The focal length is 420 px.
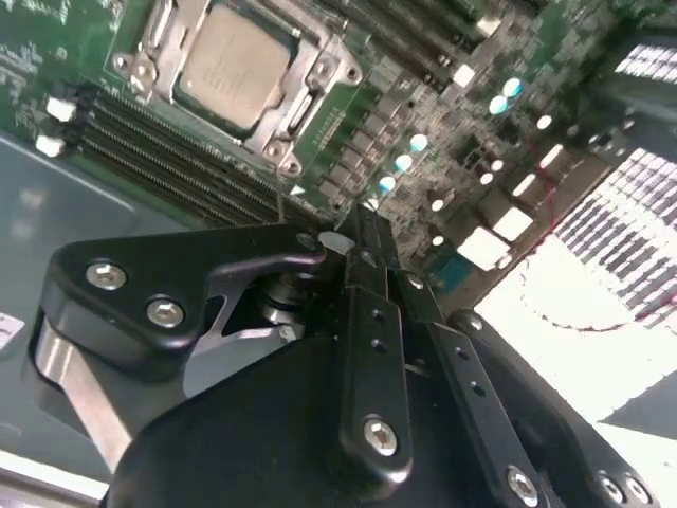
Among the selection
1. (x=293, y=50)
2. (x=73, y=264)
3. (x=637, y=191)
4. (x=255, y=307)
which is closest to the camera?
(x=73, y=264)

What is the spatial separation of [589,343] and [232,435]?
0.477ft

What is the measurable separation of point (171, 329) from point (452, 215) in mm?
197

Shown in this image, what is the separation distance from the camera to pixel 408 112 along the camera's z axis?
21.1 cm

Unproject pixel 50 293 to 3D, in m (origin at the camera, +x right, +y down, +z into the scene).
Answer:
(-0.047, 0.007, 0.067)

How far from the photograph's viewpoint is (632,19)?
0.186m

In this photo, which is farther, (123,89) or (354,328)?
(123,89)

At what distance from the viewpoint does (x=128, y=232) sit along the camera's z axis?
0.719 ft

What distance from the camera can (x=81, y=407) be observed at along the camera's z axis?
0.069 meters

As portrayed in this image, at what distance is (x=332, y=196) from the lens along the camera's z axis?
22.6cm

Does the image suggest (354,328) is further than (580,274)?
No

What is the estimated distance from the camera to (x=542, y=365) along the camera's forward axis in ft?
0.557

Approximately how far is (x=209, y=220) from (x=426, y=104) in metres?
0.134

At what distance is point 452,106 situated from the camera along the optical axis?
0.209 meters

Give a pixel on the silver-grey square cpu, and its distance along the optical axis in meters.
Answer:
(232, 66), 0.193 meters

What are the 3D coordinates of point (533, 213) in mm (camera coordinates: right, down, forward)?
(102, -20, 216)

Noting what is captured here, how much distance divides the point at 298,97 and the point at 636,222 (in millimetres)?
155

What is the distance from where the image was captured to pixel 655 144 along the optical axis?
0.172m
